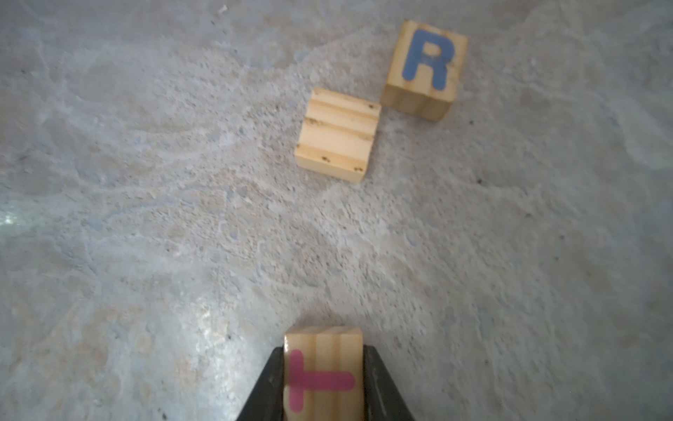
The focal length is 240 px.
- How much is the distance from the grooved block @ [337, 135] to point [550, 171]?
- Point [550, 171] lies at a distance from the grooved block @ [337, 135] of about 101mm.
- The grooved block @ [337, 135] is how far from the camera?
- The range from the camera to the grooved block @ [337, 135] is 97mm.
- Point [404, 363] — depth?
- From the viewpoint of this photo, point [404, 363] is 101mm away.
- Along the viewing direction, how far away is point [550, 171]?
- From where the picture was taken, point [550, 171] is about 110mm away.
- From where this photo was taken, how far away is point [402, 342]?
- Relative to the camera, point [402, 342] sits at a depth of 102mm.
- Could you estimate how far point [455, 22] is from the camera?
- Point [455, 22] is at a depth of 118mm.
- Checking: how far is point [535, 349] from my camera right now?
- Point [535, 349] appears at a camera distance of 101mm.
